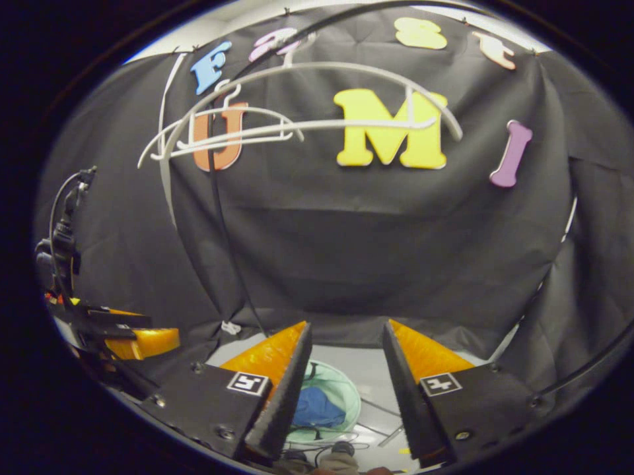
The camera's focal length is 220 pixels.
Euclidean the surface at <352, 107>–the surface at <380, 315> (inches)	39.4
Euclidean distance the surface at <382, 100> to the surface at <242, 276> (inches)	37.2
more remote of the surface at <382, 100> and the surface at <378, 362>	surface at <378, 362>
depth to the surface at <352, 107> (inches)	20.9
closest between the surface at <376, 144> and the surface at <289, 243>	surface at <376, 144>
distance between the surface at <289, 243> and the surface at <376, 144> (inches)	20.1
